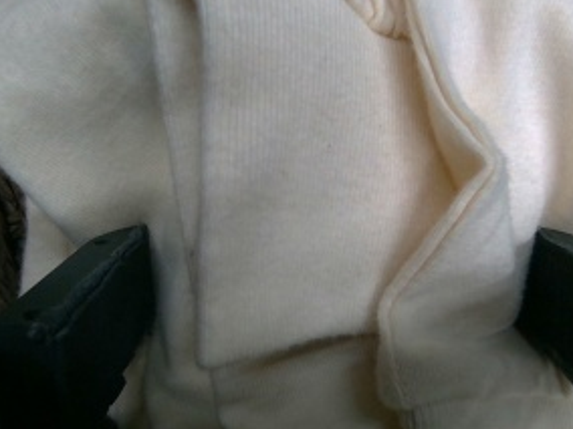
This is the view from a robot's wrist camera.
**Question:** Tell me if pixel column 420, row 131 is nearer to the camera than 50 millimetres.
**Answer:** no

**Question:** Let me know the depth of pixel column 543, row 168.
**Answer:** I'd estimate 89 millimetres.

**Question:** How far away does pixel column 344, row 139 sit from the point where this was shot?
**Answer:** Roughly 83 millimetres from the viewpoint.

